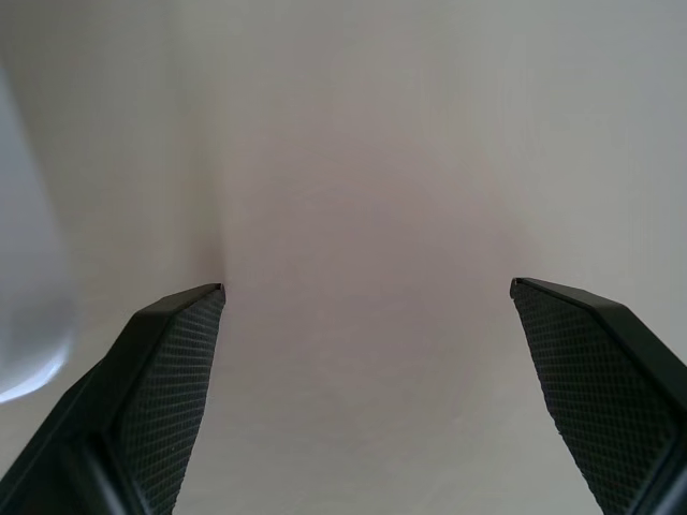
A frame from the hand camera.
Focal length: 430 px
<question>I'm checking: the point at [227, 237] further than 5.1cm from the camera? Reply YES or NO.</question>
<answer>YES</answer>
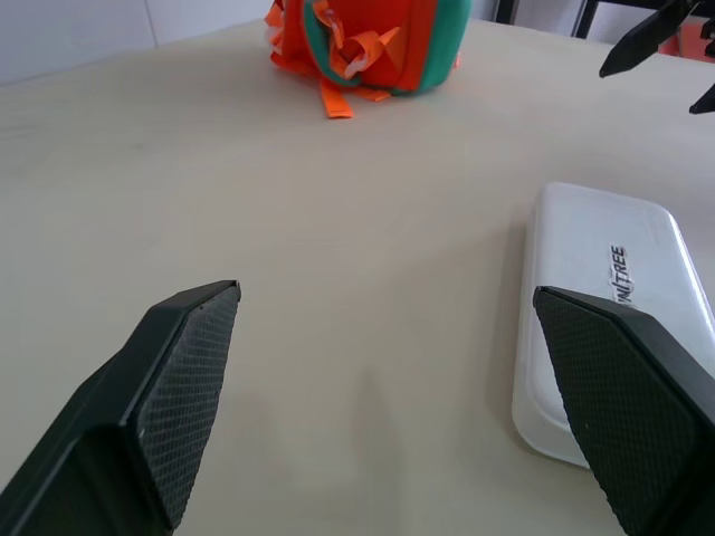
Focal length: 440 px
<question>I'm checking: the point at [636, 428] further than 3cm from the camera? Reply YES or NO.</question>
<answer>YES</answer>
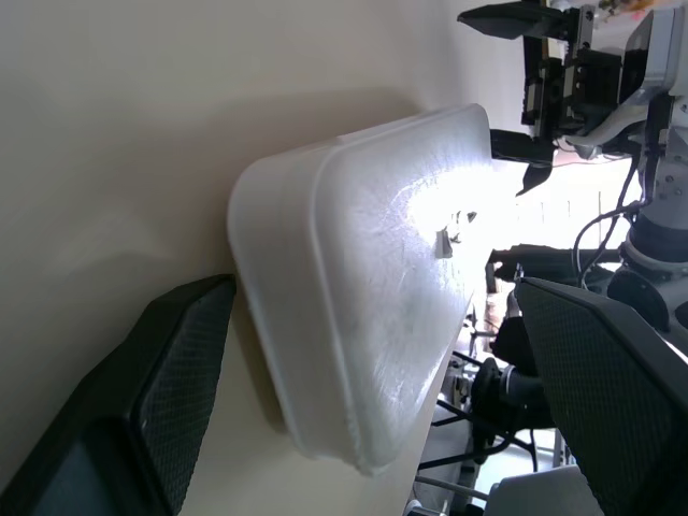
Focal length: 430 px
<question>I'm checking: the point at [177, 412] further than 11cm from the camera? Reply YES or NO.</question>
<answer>NO</answer>
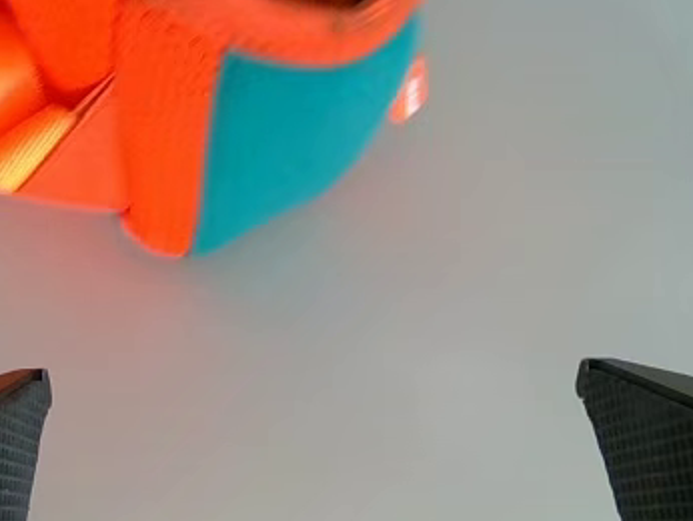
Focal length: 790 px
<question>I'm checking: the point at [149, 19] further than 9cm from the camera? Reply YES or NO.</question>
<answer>YES</answer>
